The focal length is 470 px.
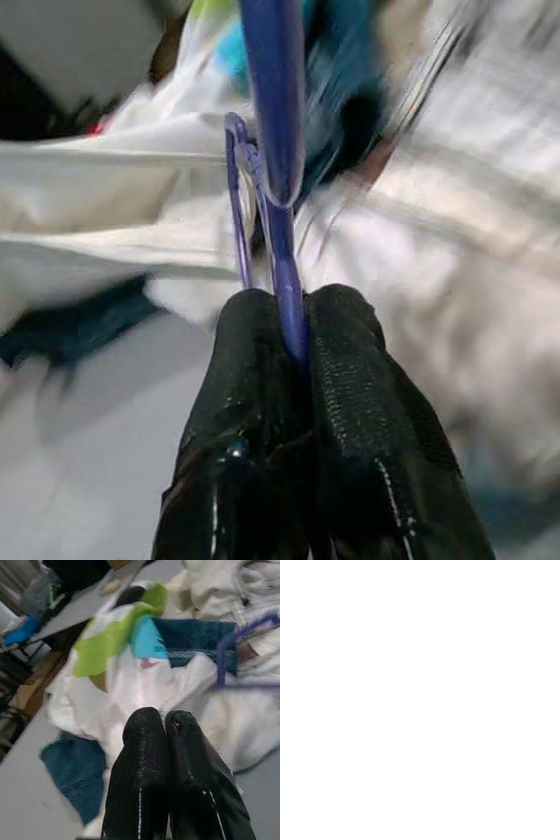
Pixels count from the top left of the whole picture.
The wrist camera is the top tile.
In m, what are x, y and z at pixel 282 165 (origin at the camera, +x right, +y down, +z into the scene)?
(0.000, -0.017, 0.069)

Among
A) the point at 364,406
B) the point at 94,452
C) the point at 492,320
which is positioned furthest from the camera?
the point at 94,452

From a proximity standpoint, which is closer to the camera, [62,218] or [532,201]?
[532,201]

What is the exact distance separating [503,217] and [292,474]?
14.6cm

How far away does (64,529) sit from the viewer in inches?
9.15

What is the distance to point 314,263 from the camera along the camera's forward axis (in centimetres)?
23.0

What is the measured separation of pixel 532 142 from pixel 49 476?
0.956 feet

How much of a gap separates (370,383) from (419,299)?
0.408 feet

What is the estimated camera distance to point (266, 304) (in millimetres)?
84

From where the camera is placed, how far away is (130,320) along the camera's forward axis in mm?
325

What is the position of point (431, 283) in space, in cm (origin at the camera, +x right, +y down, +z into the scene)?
(5.8, 0.1, 18.4)

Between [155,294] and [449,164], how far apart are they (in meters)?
0.175

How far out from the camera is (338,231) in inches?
9.18

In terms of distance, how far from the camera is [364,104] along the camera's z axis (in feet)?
0.752

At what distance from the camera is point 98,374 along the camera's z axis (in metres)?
0.318

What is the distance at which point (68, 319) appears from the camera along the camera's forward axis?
330 millimetres

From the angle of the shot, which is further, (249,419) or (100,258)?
(100,258)

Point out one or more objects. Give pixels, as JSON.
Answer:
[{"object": "thin purple wire hanger", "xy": [276, 140]}]
